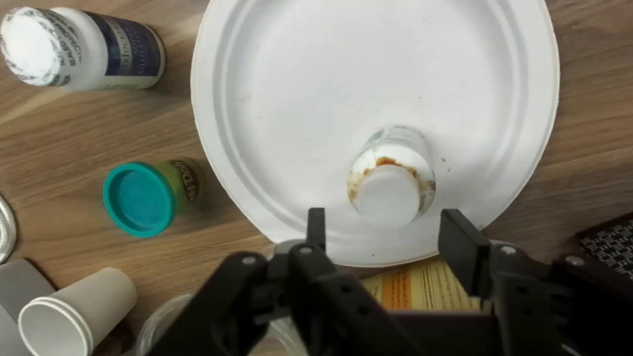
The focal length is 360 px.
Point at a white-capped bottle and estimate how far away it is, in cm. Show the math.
Location: (392, 176)
Edges: (347, 184), (432, 169)
Apparent size = sqrt((432 - 347)**2 + (184 - 169)**2) = 86 px
Real size ~ 4.0 cm
Depth = focal length * real size / apparent size = 360 * 4.0 / 86 = 16.7 cm
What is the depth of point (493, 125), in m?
0.219
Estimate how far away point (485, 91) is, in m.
0.218
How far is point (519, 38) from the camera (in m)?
0.194
